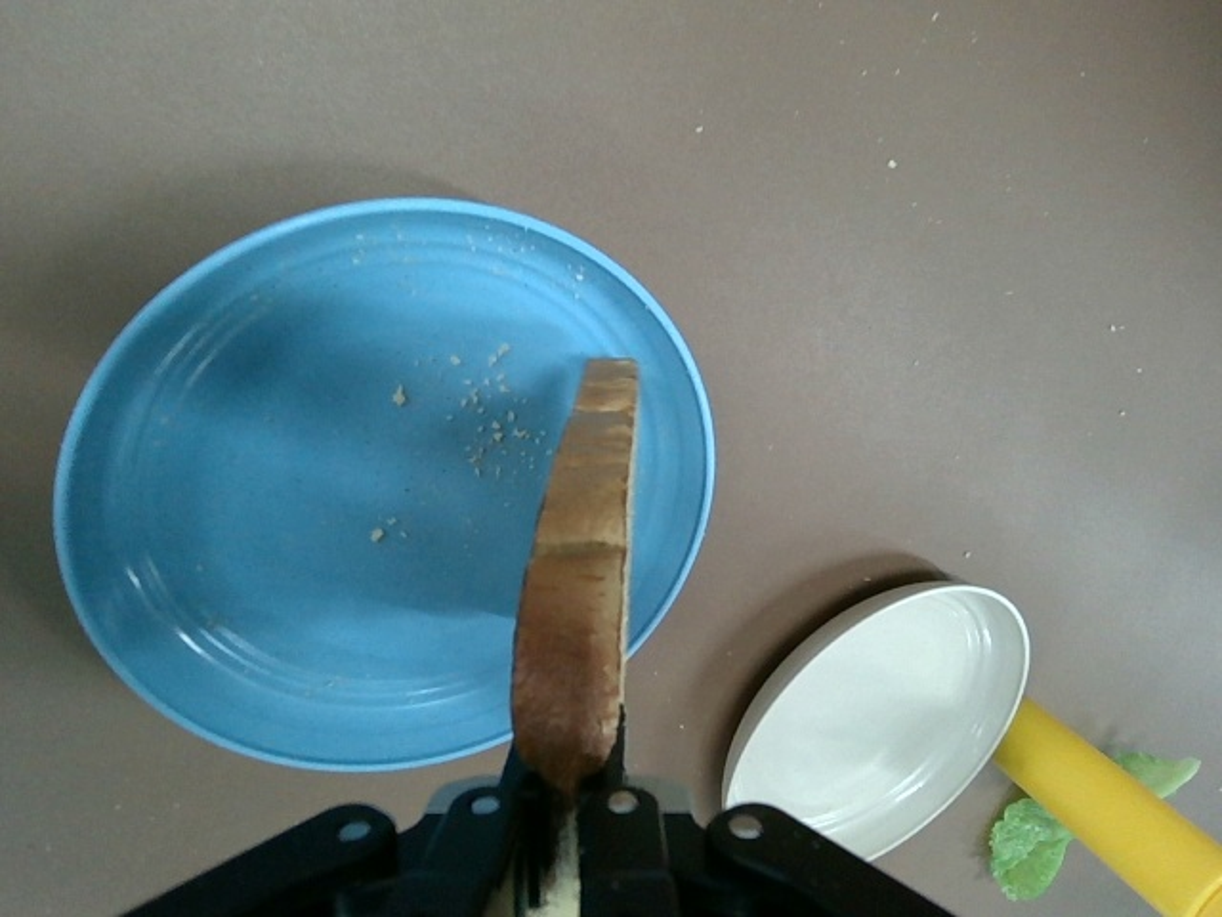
Given the crumb-dotted blue plate and the toast slice, return the one farther from the camera. Answer: the crumb-dotted blue plate
To grasp the toast slice, what opening width is needed? Answer: 1.8 centimeters
